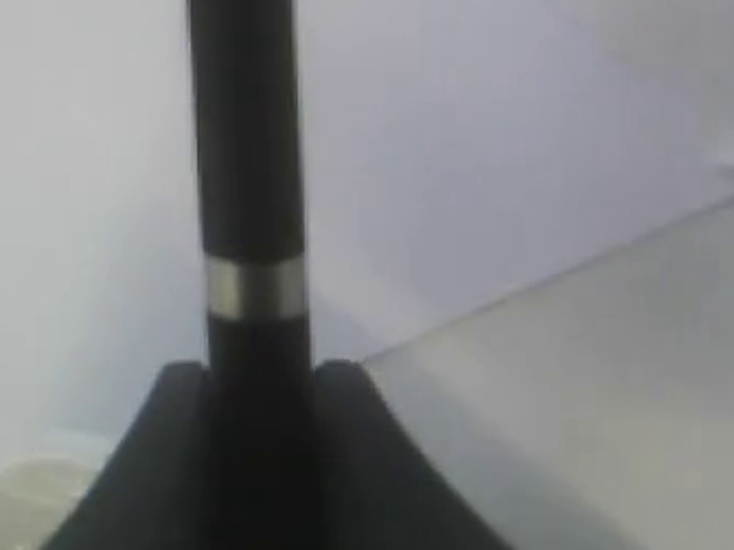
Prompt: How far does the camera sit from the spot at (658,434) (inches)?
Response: 5.2 inches, roughly.

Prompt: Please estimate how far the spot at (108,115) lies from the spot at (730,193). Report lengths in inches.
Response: Just about 3.7 inches.

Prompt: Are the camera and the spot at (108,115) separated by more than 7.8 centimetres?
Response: yep

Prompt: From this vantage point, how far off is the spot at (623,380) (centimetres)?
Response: The spot at (623,380) sits about 13.3 centimetres away.

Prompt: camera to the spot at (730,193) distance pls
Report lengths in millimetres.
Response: 119 millimetres or so.

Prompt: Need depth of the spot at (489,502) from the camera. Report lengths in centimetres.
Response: Approximately 14.9 centimetres.

